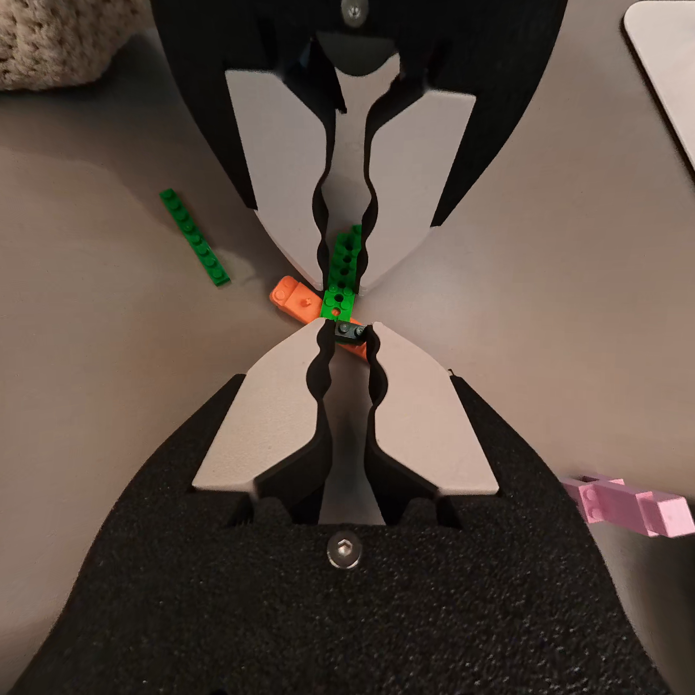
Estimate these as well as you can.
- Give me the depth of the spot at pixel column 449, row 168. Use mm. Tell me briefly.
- 92 millimeters, roughly.
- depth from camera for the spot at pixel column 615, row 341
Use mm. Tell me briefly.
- The spot at pixel column 615, row 341 sits about 173 millimeters away.
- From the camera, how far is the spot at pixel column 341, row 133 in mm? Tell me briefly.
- 189 millimeters, roughly.
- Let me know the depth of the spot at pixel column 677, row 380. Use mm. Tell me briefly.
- The camera is 171 millimeters from the spot at pixel column 677, row 380.
